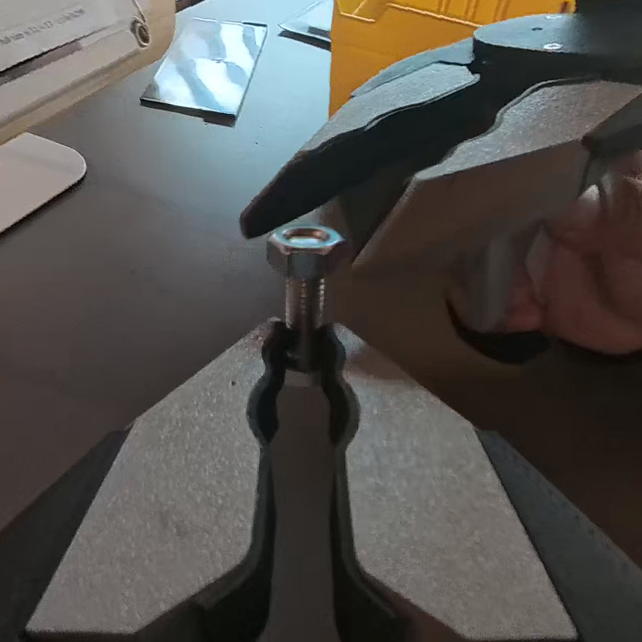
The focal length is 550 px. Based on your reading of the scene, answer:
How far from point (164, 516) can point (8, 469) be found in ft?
0.538

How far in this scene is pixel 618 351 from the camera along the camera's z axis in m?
0.239

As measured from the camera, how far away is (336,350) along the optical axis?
4.75 inches

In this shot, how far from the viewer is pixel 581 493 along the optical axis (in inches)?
9.15

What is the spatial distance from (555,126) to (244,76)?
1.301 feet

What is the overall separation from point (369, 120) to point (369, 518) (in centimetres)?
12.2

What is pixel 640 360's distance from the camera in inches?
10.48

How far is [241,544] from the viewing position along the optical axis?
0.236ft

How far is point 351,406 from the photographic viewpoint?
0.331 ft

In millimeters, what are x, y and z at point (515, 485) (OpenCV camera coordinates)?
(30, 25, 83)

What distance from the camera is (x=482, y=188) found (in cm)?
13.1

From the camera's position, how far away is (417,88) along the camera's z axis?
18.2cm

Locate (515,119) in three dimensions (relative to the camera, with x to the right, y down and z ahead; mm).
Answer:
(49, -50, 149)

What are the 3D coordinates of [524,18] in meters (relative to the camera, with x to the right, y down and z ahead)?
(0.074, -0.109, 0.217)

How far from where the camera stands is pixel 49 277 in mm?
283
